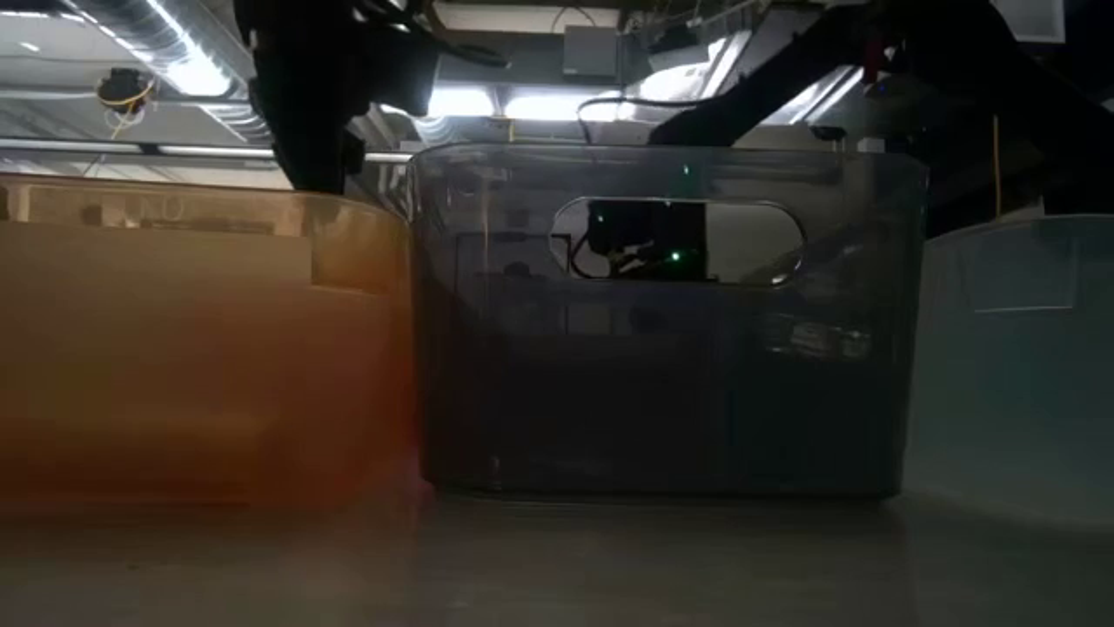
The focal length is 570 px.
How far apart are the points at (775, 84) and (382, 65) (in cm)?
38.3
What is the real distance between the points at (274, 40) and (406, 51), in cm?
7.7
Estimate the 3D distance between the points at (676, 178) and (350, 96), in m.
0.388
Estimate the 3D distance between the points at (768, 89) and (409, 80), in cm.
36.2
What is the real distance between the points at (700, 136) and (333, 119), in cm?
38.3
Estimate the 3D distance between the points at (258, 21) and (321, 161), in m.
0.075
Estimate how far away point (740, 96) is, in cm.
57.5
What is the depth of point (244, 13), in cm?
26.9
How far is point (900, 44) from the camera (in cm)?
54.4
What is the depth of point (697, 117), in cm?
59.2
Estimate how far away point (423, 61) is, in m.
0.367
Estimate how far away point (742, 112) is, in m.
0.572
